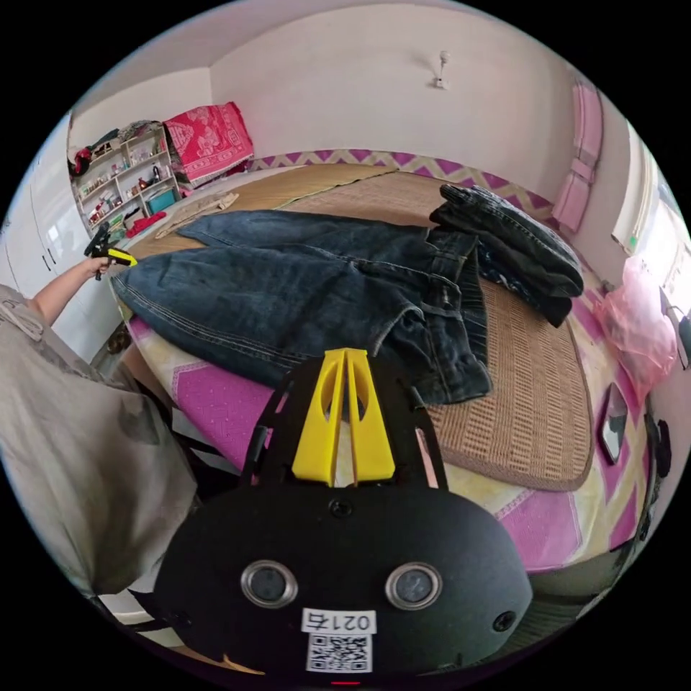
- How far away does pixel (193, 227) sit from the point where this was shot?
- 61.6 cm, roughly.
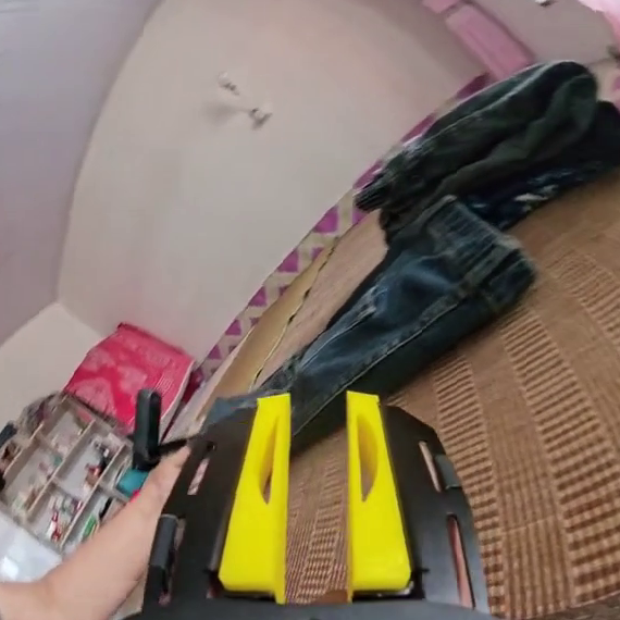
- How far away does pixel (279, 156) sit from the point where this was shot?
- 191.9 cm, roughly.
